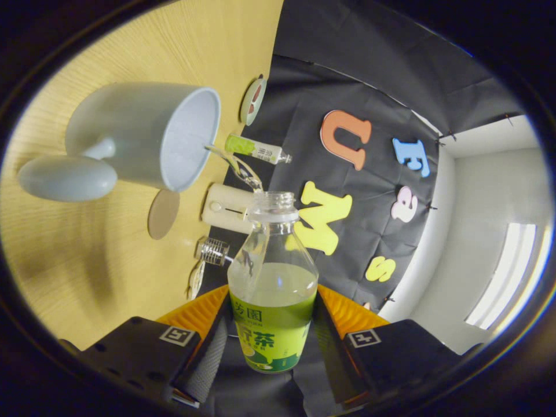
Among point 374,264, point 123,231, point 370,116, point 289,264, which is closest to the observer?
point 289,264

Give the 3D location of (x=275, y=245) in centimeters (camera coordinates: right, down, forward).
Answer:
(-0.2, 2.6, 11.0)

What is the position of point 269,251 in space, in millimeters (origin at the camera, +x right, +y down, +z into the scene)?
(-5, 29, 109)

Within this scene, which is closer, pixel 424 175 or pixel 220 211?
pixel 220 211

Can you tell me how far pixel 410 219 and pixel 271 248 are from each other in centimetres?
124.3

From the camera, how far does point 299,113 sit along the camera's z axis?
747 mm

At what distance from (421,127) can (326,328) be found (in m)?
1.409

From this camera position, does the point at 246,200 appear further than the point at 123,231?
Yes

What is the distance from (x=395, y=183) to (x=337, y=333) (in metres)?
1.093

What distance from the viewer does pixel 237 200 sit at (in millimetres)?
502

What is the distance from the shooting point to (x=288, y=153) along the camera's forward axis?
78.7cm

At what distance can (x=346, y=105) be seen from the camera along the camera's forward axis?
2.513 feet

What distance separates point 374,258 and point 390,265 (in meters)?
0.191

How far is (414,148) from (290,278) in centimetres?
126.1

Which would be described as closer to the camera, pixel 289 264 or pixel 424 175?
pixel 289 264

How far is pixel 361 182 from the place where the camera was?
0.883 metres

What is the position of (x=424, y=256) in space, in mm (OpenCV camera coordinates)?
(1169, 433, 1090)

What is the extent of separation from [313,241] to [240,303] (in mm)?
829

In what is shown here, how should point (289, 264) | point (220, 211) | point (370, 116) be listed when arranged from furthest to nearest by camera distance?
point (370, 116) > point (220, 211) > point (289, 264)

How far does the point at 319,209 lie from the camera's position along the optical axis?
2.872 feet

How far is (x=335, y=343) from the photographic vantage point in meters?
0.064

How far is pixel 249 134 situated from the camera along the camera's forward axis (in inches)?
29.15

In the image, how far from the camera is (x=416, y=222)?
1.003 meters
